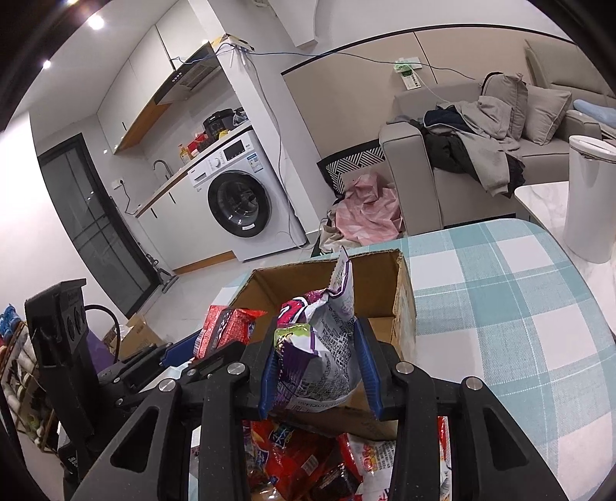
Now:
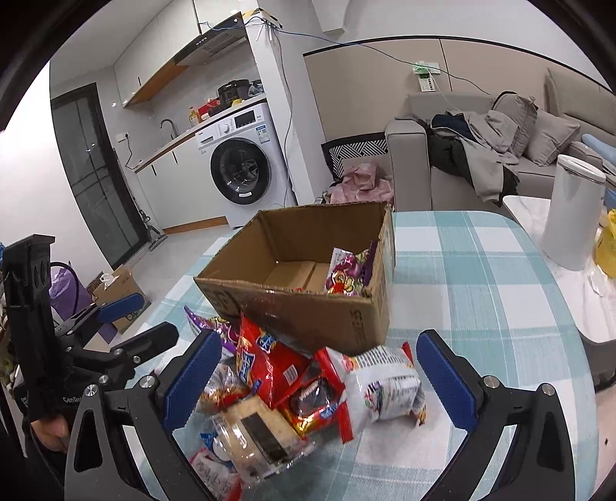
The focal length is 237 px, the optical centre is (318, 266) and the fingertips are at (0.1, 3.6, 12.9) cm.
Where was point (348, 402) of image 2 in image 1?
[363, 497]
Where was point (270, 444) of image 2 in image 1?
out of view
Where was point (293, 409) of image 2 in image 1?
[314, 498]
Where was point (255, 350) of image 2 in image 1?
[268, 447]
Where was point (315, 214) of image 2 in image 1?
[316, 270]
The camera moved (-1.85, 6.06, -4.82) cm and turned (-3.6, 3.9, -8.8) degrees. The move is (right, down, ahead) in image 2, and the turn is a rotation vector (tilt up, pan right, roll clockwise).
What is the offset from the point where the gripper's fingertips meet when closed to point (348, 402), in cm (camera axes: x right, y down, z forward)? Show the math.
Match in image 1: (363, 497)
Lens distortion: too large to triangulate
Estimated depth: about 16.0 cm
Right of the camera: about 2.3 cm
Down from the camera: about 10.6 cm
Offset = (right, down, depth) - fingertips = (2.3, 10.6, 16.0) - (0.1, 3.6, 12.9) = (2.2, 7.0, 3.1) cm
Would closing now pinch that exact spot? no
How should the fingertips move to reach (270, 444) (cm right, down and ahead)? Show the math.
Match in image 1: out of view, so can't triangulate
Estimated depth: about 15.4 cm
Right of the camera: about -4.1 cm
Down from the camera: about 14.9 cm
Offset = (right, down, depth) - fingertips = (-4.1, 14.9, 15.4) - (0.1, 3.6, 12.9) = (-4.2, 11.3, 2.5) cm
Would closing now pinch that exact spot? no
